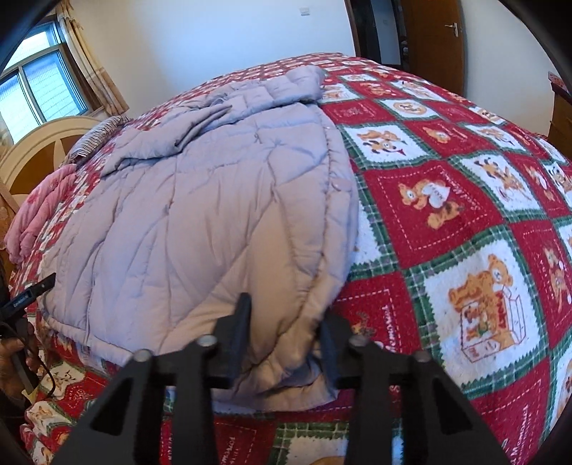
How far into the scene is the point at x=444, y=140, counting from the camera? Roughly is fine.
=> roughly 17 centimeters
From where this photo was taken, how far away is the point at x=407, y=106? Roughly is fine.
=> roughly 25 centimeters
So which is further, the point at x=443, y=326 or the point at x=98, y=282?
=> the point at x=98, y=282
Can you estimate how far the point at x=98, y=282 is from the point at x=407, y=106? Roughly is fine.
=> roughly 46 centimeters
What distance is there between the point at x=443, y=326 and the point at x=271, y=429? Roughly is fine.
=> roughly 12 centimeters
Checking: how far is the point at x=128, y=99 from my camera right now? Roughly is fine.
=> roughly 152 centimeters
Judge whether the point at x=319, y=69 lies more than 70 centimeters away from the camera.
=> no
